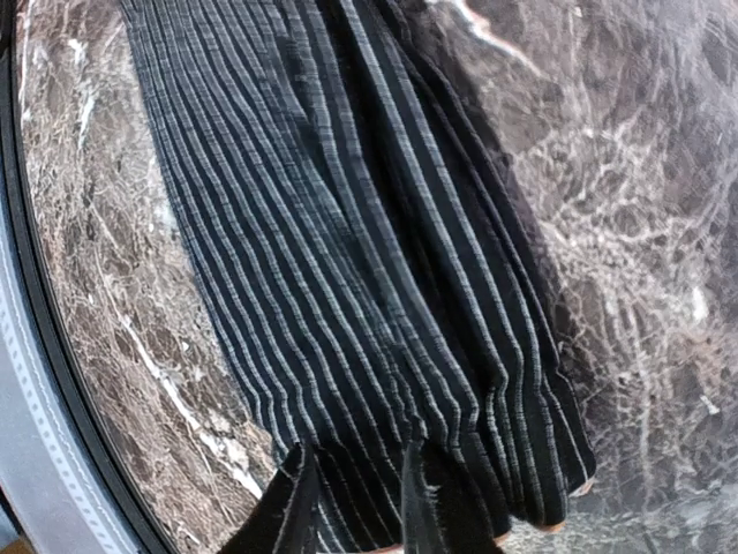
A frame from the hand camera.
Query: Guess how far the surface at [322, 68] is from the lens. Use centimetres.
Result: 9.5 centimetres
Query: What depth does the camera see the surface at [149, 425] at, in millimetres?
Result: 157 millimetres
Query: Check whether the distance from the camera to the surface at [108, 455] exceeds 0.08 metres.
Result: Yep
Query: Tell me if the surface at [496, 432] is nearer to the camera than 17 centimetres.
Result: Yep
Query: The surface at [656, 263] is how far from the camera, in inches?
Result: 3.0 inches
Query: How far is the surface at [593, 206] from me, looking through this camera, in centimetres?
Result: 8.2 centimetres
